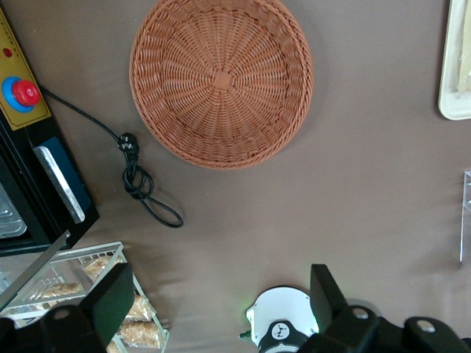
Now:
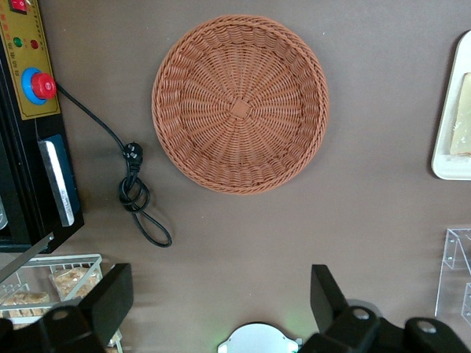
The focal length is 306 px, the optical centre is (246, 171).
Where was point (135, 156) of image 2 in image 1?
[130, 146]
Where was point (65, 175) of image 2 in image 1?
[68, 175]
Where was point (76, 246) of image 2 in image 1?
[98, 237]
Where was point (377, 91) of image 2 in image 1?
[366, 35]
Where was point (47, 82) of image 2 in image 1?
[28, 89]
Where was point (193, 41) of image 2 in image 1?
[157, 18]
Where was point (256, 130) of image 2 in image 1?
[243, 100]
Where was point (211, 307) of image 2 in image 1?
[233, 277]
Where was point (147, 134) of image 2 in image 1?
[138, 123]
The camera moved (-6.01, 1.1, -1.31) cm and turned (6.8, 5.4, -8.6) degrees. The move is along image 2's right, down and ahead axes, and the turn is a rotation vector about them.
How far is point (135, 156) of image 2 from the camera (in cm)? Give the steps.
Match in image 1: (130, 146)
Lens distortion: small
Corrected for the turn = (130, 146) rotated by (-6.8, -5.4, 8.6) degrees = (99, 162)
Disparity in x = 99 - 135 = -36 px
Pixels from centre = 99 - 246 = -147 px
Depth = (focal length × move right - pixels from centre × move ahead) / disparity = (306 × (-6.01) - (-147) × (-1.31)) / (-36) = (-1839.06 - 192.57) / (-36) = -2031.63 / (-36) = 56.4 cm
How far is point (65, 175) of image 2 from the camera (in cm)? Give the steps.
Match in image 1: (68, 175)
Lens distortion: small
Corrected for the turn = (68, 175) rotated by (-6.8, -5.4, 8.6) degrees = (25, 182)
Disparity in x = 25 - 65 = -40 px
Pixels from centre = 25 - 246 = -221 px
Depth = (focal length × move right - pixels from centre × move ahead) / disparity = (306 × (-6.01) - (-221) × (-1.31)) / (-40) = (-1839.06 - 289.51) / (-40) = -2128.57 / (-40) = 53.2 cm
